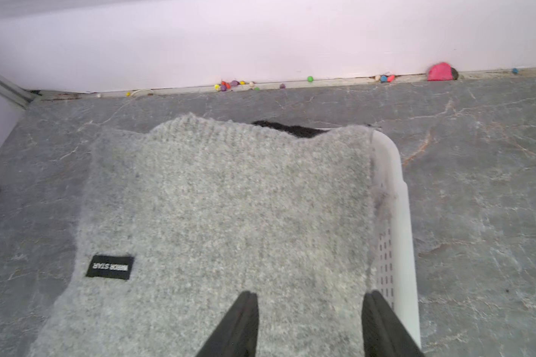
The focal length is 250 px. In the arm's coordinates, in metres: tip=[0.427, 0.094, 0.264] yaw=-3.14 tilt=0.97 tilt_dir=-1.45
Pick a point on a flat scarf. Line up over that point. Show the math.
Flat scarf: pixel (225, 197)
Spot straight below the gripper: (329, 313)
Gap right in the image ≈ -0.088 m
Gap up in the image ≈ 0.083 m
Image right, in the arm's axes = (cos(yaw), sin(yaw)) = (cos(-3.14), sin(-3.14)) = (-1.000, -0.002)
Image up, in the arm's axes = (-sin(yaw), cos(yaw)) = (0.002, -1.000)
Move = gap right · image right + gap up · image up = -0.088 · (-1.000, -0.002) + 0.083 · (0.002, -1.000) = (0.088, -0.083) m
New position = tip + move = (0.427, 0.094) + (0.088, -0.083) = (0.515, 0.011) m
Length of the move = √(0.088² + (-0.083)²) = 0.121 m
Lined up before moving (within 0.02 m)? 0.121 ≥ 0.02, so no
